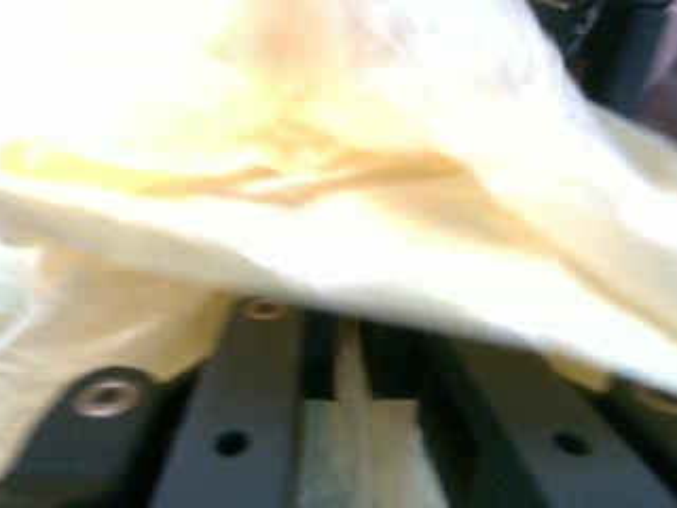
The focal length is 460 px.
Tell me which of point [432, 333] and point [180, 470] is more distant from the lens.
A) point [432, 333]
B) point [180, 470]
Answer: A
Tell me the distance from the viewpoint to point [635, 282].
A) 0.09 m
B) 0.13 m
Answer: A
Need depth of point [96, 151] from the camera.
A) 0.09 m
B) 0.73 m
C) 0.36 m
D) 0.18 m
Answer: A
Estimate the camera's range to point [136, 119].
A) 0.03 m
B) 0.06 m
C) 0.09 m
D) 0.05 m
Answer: C
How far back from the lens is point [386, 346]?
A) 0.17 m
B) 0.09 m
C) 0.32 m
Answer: B
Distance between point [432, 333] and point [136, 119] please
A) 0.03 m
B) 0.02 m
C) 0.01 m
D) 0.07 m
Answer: D
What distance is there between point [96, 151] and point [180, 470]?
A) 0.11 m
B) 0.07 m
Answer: B
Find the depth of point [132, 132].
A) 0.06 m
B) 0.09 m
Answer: B
